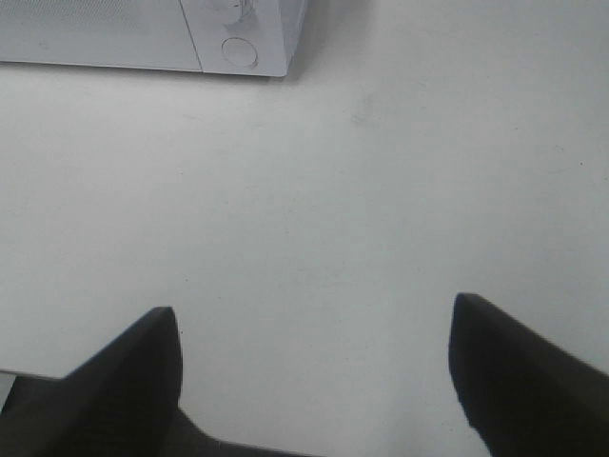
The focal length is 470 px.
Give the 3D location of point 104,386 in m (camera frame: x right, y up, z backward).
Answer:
(-0.035, -0.030, -0.083)

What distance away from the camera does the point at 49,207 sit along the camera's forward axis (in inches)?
17.28

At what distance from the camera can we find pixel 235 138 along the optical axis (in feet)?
1.547

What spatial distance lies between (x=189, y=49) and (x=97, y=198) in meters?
0.177

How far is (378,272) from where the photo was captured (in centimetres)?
38.8

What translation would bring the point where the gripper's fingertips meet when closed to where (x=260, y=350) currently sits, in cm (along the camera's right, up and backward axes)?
(-3.4, -7.4, -23.8)

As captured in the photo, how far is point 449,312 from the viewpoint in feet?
1.210

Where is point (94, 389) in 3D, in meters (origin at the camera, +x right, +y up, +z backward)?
(-0.035, -0.029, -0.079)

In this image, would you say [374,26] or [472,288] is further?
[374,26]

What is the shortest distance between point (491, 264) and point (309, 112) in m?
0.227

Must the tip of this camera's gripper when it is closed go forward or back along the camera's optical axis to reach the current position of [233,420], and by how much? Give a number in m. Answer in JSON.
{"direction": "forward", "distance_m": 0.214}

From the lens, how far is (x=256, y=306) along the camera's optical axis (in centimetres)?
37.8

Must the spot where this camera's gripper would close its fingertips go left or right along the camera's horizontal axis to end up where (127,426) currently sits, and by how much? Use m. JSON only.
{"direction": "left", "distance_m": 0.036}

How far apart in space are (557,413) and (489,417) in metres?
0.021

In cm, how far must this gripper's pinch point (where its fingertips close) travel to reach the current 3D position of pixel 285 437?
24.0

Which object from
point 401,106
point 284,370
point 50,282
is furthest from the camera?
point 401,106

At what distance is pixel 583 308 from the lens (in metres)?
0.368

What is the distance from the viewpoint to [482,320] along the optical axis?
0.366 ft

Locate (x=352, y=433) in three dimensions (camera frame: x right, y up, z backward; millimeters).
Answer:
(33, -151, -326)

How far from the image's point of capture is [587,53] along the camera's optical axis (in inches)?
20.32

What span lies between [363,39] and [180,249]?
31.5 centimetres

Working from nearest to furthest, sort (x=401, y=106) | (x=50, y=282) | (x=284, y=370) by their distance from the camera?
1. (x=284, y=370)
2. (x=50, y=282)
3. (x=401, y=106)

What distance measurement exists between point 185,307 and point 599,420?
0.341 meters

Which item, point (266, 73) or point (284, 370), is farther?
point (266, 73)

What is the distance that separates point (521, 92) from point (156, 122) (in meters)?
0.374

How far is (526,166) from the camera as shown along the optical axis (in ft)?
1.448

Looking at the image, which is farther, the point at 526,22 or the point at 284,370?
the point at 526,22
